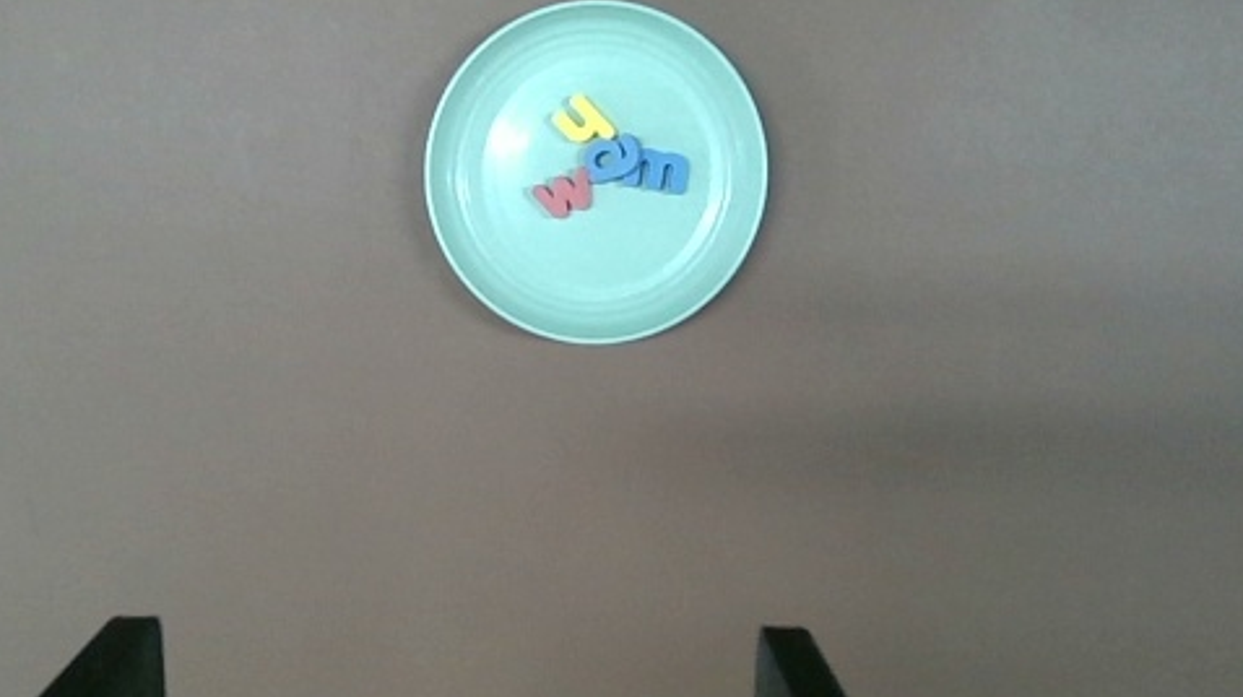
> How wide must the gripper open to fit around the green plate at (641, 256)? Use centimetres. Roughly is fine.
I'd estimate 20cm.
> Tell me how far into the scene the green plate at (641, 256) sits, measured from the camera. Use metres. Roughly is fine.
0.61m or so.
